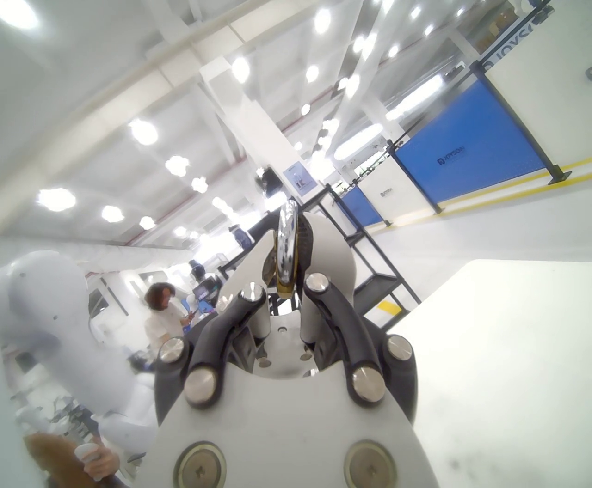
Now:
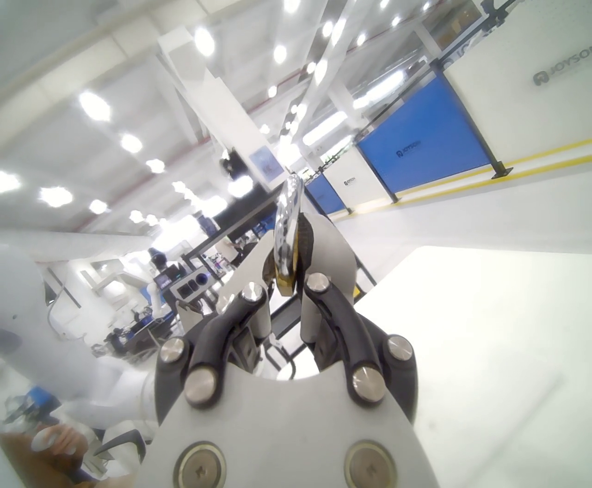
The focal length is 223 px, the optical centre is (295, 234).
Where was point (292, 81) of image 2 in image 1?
[324, 98]
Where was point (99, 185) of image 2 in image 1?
[148, 203]
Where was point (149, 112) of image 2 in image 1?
[193, 136]
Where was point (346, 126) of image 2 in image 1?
[381, 137]
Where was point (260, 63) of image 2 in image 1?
[293, 83]
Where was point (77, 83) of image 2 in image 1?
[129, 113]
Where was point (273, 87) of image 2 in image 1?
[306, 105]
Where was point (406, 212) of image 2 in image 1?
[451, 224]
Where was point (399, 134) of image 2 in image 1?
[439, 142]
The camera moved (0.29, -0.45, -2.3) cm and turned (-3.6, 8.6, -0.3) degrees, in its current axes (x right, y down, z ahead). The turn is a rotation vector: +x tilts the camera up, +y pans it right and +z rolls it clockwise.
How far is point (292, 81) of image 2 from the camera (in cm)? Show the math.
Same point in image 1: (324, 98)
Lens distortion: small
With the camera's turn undone = (324, 98) rotated by (3.6, -8.6, 0.3) degrees = (292, 79)
Shift in y = 79 - 81 = -2 px, too small to triangulate
Depth by eye ~ 524.7 cm
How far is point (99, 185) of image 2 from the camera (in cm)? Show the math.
Same point in image 1: (148, 203)
Lens distortion: too large to triangulate
Depth by eye ~ 441.3 cm
